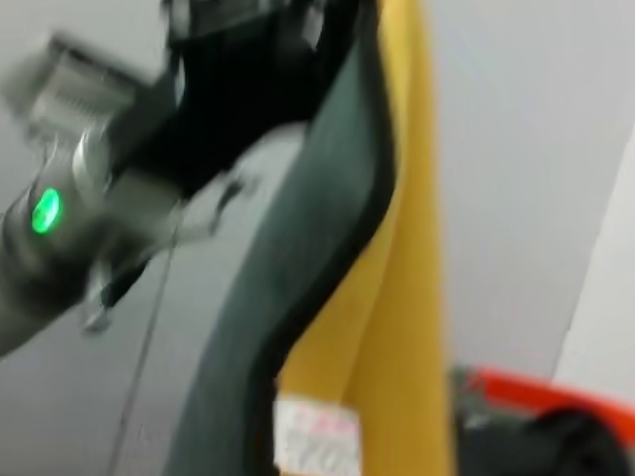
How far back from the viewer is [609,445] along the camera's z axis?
0.688 m

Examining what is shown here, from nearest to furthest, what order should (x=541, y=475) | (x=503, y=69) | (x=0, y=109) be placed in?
1. (x=541, y=475)
2. (x=0, y=109)
3. (x=503, y=69)

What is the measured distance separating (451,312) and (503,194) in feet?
0.387

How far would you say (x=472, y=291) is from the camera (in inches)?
32.86

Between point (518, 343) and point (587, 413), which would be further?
point (518, 343)

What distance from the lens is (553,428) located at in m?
0.694

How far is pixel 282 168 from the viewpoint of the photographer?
2.484ft

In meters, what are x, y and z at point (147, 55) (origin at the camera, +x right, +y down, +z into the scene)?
(-0.137, -0.148, 0.710)

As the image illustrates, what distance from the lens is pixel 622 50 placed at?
841 mm

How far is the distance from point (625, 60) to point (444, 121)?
7.39 inches

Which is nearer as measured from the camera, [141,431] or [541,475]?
[541,475]

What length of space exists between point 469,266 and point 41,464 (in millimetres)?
412

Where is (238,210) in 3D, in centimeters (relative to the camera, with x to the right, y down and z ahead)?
(-6.7, -2.3, 75.3)

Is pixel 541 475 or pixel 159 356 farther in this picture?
pixel 159 356

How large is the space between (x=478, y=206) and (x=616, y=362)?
0.180 meters

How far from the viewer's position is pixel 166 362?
2.467ft

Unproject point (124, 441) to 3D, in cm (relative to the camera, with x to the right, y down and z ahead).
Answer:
(-16.3, 17.1, 75.0)

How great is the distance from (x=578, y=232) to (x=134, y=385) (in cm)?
43.5

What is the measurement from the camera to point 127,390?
2.444ft

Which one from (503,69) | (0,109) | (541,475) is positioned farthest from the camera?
(503,69)

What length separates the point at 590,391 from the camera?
82.9cm

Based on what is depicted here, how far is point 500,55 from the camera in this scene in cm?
80.3

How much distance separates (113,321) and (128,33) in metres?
0.235
